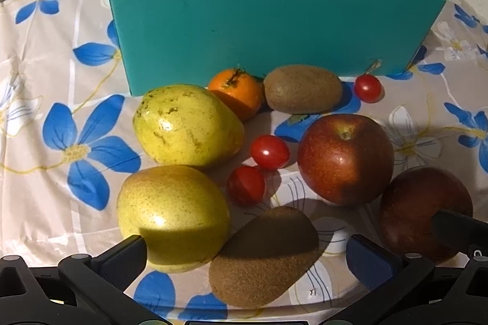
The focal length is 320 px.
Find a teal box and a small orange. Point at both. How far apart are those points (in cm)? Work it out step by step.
Teal box: pixel (274, 31), depth ≈ 21.9 cm
Small orange: pixel (238, 92), depth ≈ 22.1 cm
Offset in the image plane ≈ 5.4 cm
Depth offset = 22.1 − 21.9 = 0.2 cm
Distance = √(offset in the image plane² + depth offset²) = √(5.4² + 0.2²) = 5.4 cm
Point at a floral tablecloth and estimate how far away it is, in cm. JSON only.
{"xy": [35, 178], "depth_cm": 20.1}
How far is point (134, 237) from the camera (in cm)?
13.2
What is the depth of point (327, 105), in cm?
24.2
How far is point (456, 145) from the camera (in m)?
0.27
